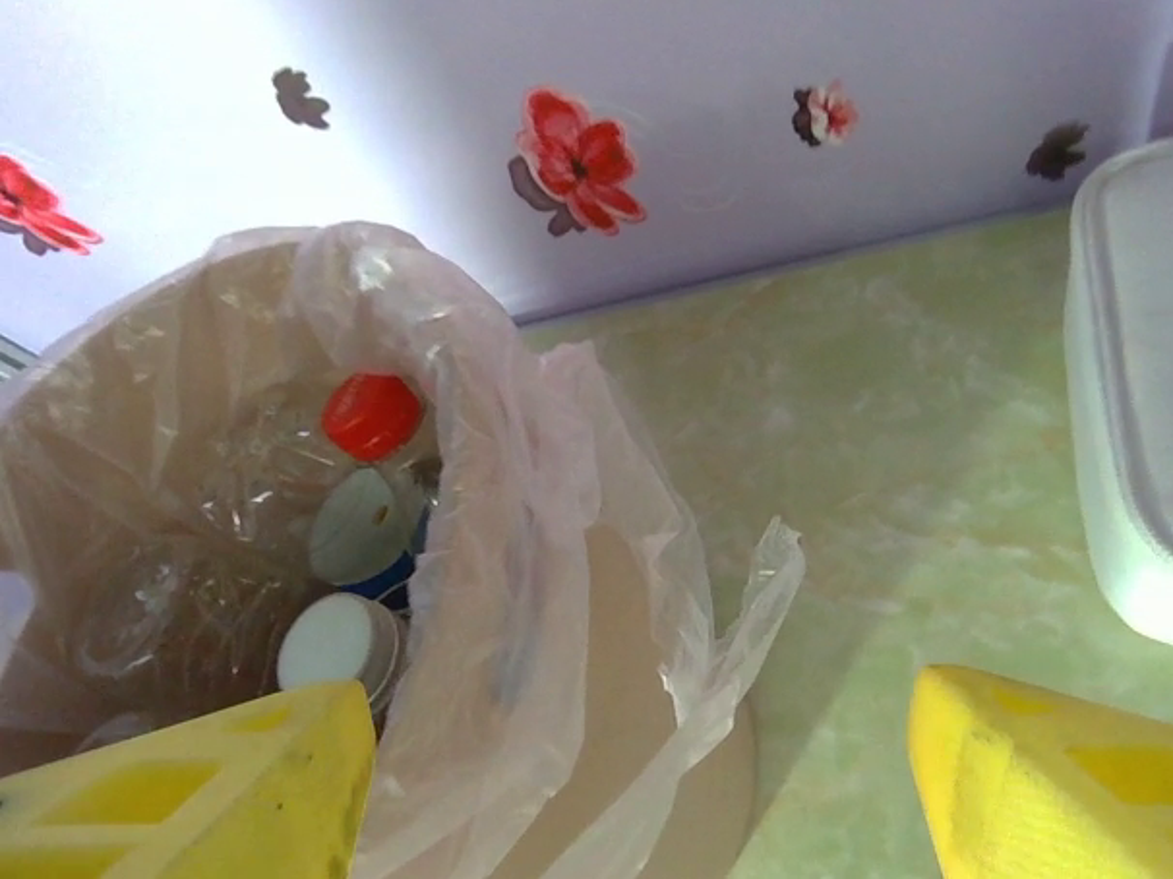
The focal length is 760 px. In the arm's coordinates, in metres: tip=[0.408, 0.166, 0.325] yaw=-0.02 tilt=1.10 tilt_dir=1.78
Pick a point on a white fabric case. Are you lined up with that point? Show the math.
White fabric case: at (1154, 219)
Where the gripper would land, going straight down: (928, 876)
Gap right in the picture: about 0.163 m
Gap up in the picture: about 0.237 m
Picture right, in the arm's axes = (cos(yaw), sin(yaw)) = (cos(-0.02), sin(-0.02)) = (1.000, -0.020)
Picture up, in the arm's axes = (-sin(yaw), cos(yaw)) = (0.020, 1.000)
Move = gap right * picture right + gap up * picture up = 0.163 * (1.000, -0.020) + 0.237 * (0.020, 1.000) = (0.168, 0.234) m
Target = tip + move = (0.408, 0.166) + (0.168, 0.234) = (0.576, 0.400) m
Length of the move = sqrt(0.168^2 + 0.234^2) = 0.288 m
Lined up (within 0.02 m)? 0.288 >= 0.02, so no
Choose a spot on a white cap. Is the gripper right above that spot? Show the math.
White cap: at (345, 637)
Where the gripper would land, going straight down: (928, 876)
Gap right in the picture: about -0.146 m
Gap up in the picture: about 0.061 m
Picture right, in the arm's axes = (cos(yaw), sin(yaw)) = (cos(-0.02), sin(-0.02)) = (1.000, -0.020)
Picture up, in the arm's axes = (-sin(yaw), cos(yaw)) = (0.020, 1.000)
Move = gap right * picture right + gap up * picture up = -0.146 * (1.000, -0.020) + 0.061 * (0.020, 1.000) = (-0.145, 0.064) m
Target = tip + move = (0.408, 0.166) + (-0.145, 0.064) = (0.263, 0.230) m
Length of the move = sqrt((-0.145)^2 + 0.064^2) = 0.158 m
Lined up (within 0.02 m)? 0.158 >= 0.02, so no
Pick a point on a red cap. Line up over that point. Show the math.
Red cap: at (372, 415)
Where the gripper would land, going straight down: (928, 876)
Gap right in the picture: about -0.116 m
Gap up in the picture: about 0.119 m
Picture right, in the arm's axes = (cos(yaw), sin(yaw)) = (cos(-0.02), sin(-0.02)) = (1.000, -0.020)
Picture up, in the arm's axes = (-sin(yaw), cos(yaw)) = (0.020, 1.000)
Move = gap right * picture right + gap up * picture up = -0.116 * (1.000, -0.020) + 0.119 * (0.020, 1.000) = (-0.114, 0.121) m
Target = tip + move = (0.408, 0.166) + (-0.114, 0.121) = (0.294, 0.287) m
Length of the move = sqrt((-0.114)^2 + 0.121^2) = 0.166 m
Already lined up (within 0.02 m)? 0.166 >= 0.02, so no
